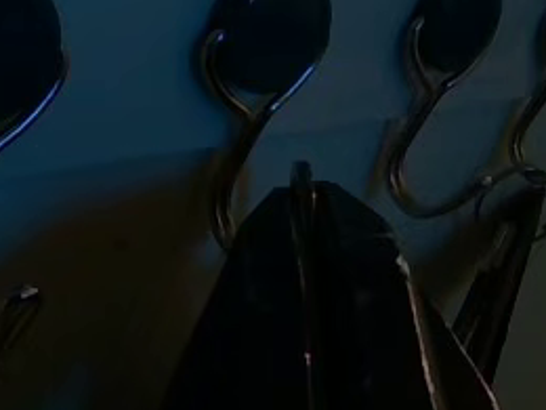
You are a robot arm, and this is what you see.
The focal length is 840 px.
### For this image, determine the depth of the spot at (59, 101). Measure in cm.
9.0 centimeters

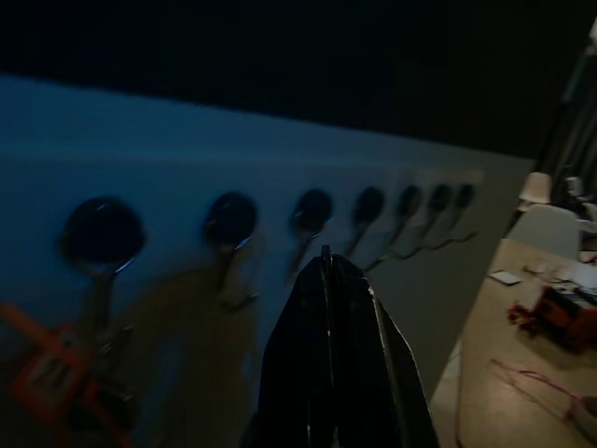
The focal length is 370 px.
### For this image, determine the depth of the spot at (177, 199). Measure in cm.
10.8 centimeters

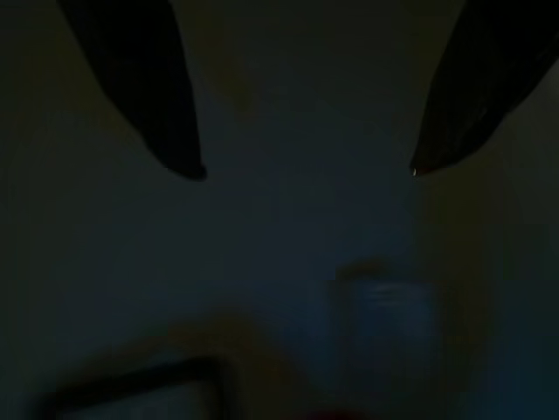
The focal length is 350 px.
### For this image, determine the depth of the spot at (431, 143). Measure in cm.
9.6 centimeters

